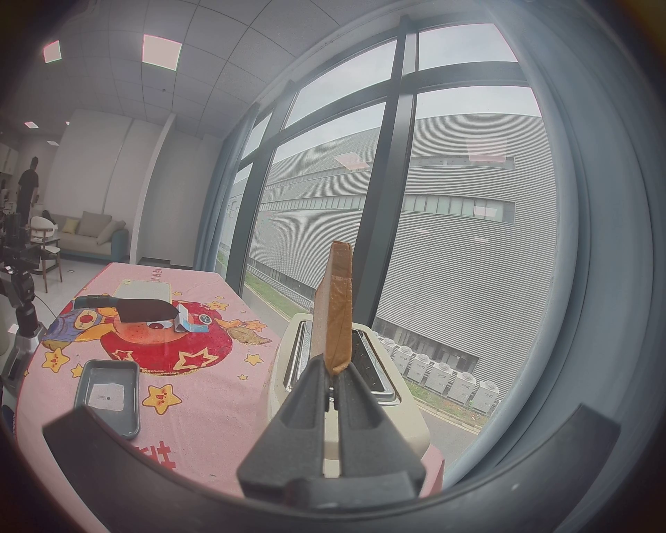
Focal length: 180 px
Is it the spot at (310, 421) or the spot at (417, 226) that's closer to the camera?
the spot at (310, 421)
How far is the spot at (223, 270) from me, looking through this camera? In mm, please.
2054 millimeters
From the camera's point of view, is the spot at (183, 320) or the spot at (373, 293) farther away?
the spot at (373, 293)
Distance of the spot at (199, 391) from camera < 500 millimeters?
yes
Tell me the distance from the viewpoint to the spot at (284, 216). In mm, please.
1210 millimeters
